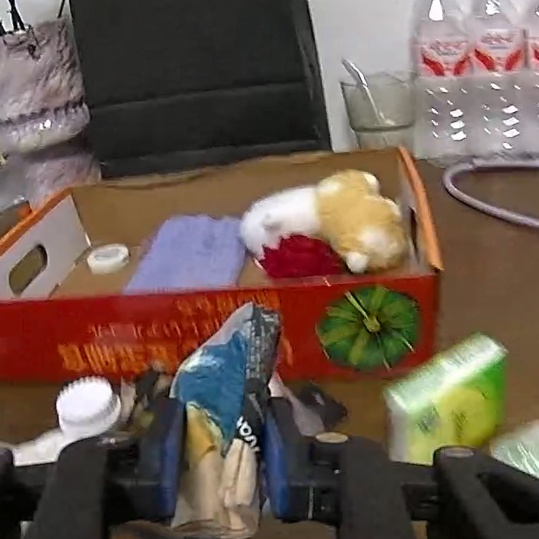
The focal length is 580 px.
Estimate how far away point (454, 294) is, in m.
0.39
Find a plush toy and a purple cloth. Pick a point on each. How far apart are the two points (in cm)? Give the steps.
Plush toy: at (343, 211), depth ≈ 43.3 cm
Purple cloth: at (191, 253), depth ≈ 50.3 cm
Gap in the image plane ≈ 12.2 cm
Depth gap = 50.3 - 43.3 = 7.0 cm
Distance = sqrt(gap in the image plane^2 + depth gap^2) = sqrt(12.2^2 + 7.0^2) = 14.1 cm
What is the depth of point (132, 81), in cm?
59.9
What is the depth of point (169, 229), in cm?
53.9
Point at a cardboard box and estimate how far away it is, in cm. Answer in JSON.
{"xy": [27, 313], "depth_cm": 35.5}
